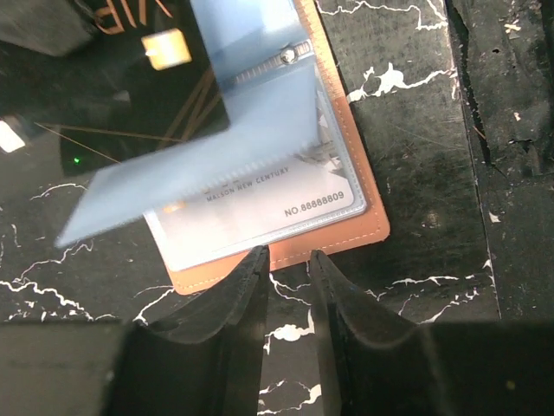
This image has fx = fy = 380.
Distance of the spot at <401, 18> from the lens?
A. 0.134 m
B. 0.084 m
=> A.
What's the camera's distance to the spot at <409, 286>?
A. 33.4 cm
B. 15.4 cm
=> B.
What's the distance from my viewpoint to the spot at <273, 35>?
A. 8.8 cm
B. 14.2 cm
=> B.
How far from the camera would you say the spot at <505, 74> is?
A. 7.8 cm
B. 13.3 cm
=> B.
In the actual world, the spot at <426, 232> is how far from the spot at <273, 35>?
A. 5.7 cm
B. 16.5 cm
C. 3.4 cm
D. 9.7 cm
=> D.
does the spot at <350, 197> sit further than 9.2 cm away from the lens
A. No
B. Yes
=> B.
